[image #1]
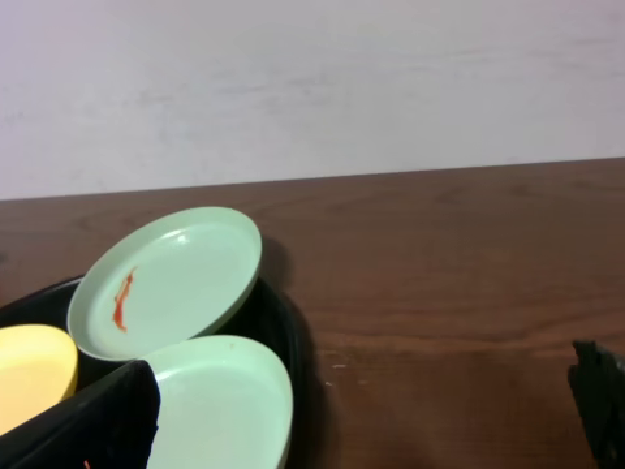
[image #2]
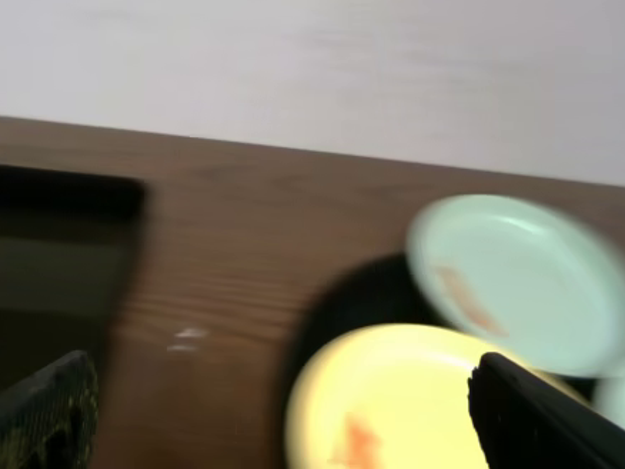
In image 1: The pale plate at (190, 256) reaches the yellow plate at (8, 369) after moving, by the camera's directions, 13cm to the left, 9cm down and 7cm back.
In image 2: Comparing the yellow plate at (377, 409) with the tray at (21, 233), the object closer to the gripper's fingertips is the yellow plate.
